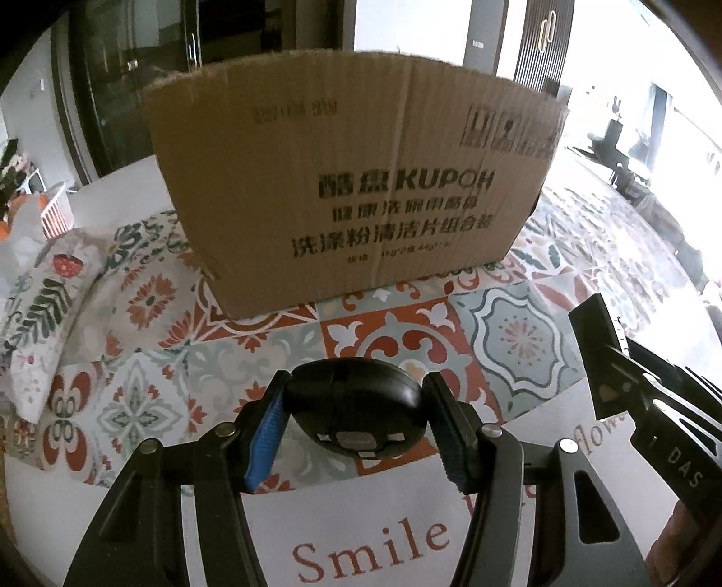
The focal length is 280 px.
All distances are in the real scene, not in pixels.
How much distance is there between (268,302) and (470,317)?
14.0 centimetres

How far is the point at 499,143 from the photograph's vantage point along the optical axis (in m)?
0.117

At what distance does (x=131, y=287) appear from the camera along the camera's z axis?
0.190 meters

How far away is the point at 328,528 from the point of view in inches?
4.19

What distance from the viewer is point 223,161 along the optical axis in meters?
0.089

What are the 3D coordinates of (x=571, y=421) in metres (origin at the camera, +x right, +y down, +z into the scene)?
(0.149, 0.080, 0.139)

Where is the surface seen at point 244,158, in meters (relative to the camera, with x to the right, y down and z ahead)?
(-0.045, -0.059, 0.092)

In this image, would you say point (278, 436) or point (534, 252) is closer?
point (278, 436)

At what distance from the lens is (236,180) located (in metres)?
0.098

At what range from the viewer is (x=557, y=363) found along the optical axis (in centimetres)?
16.7

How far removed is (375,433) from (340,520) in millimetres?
60

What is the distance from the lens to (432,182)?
0.428ft

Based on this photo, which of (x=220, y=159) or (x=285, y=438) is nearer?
(x=220, y=159)

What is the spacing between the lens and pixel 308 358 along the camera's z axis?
0.540 ft

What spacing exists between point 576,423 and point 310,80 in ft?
0.804

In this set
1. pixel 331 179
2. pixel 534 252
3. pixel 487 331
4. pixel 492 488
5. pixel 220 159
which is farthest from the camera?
pixel 534 252

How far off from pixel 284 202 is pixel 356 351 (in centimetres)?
9.7

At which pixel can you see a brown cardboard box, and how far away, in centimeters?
(357, 181), 11.8 centimeters
